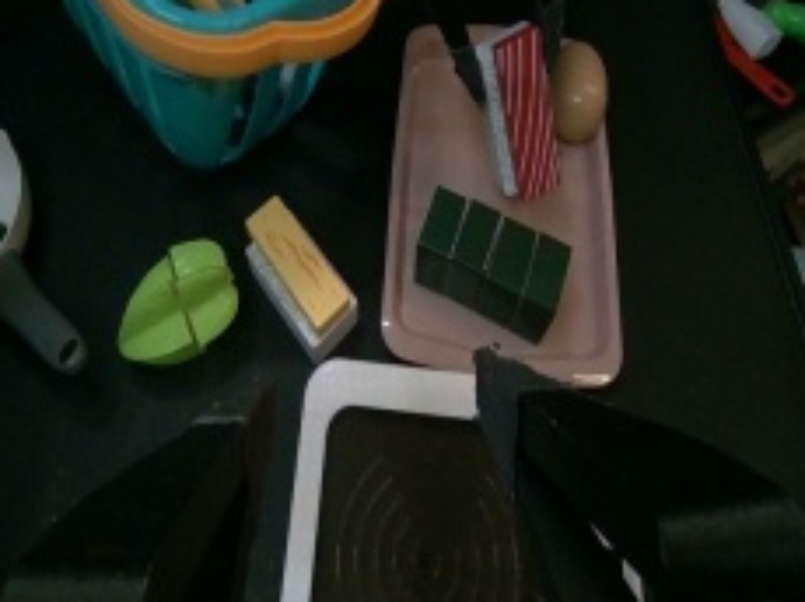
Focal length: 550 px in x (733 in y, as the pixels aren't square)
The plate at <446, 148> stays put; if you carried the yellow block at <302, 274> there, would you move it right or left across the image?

right

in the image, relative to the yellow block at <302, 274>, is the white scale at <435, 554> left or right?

right

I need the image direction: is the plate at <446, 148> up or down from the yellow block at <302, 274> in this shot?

up

